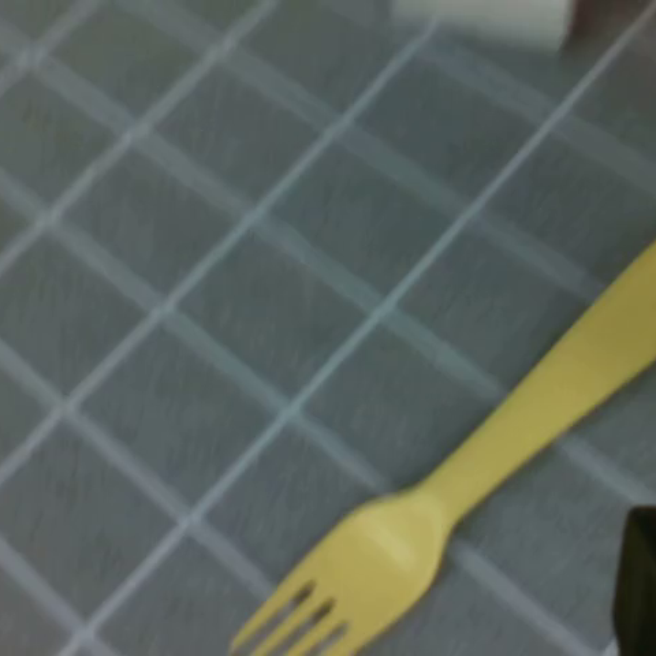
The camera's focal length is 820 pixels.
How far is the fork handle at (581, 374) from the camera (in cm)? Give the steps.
True size ≈ 1.7 cm
Endpoints: (555, 346), (604, 399)
Size in the image = √((604 - 555)² + (399 - 346)²) = 72 px
Distance from the camera = focal length × true size / size in the image = 820 × 1.7 / 72 = 19.4 cm
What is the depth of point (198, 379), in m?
0.22
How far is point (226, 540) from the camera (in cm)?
20.3
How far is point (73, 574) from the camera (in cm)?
20.4
